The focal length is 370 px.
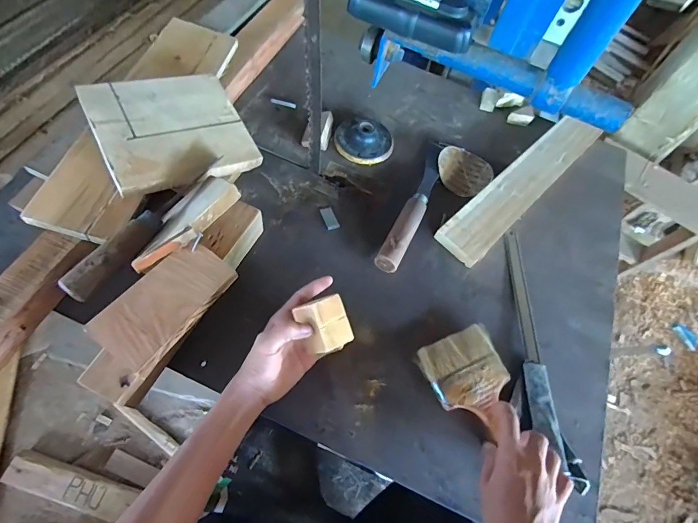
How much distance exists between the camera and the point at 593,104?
32.2cm

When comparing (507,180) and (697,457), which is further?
(697,457)

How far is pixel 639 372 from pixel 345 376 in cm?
142.8

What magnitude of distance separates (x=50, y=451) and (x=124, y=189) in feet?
3.167

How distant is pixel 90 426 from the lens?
1013 millimetres

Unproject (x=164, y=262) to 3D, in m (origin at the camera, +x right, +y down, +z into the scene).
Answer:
(-0.194, 0.001, 0.392)

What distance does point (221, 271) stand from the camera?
391 mm

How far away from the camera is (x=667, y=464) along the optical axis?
3.898 ft

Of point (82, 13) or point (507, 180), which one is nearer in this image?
point (507, 180)

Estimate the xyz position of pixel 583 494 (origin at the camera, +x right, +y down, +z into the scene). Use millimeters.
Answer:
(243, 242, 385)

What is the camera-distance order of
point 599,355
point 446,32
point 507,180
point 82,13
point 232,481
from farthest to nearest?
1. point 82,13
2. point 507,180
3. point 599,355
4. point 232,481
5. point 446,32

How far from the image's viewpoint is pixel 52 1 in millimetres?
1145

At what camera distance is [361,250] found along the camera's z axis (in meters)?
0.494

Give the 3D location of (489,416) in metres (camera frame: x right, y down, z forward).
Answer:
(0.156, 0.172, 0.411)

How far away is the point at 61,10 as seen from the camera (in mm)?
1166

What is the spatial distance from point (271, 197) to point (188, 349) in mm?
227

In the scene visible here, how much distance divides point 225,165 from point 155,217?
11.1 centimetres

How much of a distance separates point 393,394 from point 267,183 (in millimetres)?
330

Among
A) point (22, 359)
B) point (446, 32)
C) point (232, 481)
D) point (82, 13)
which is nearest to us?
point (446, 32)

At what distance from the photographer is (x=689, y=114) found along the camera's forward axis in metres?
0.966

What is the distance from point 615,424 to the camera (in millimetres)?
1228

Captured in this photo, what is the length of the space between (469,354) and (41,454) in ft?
3.655
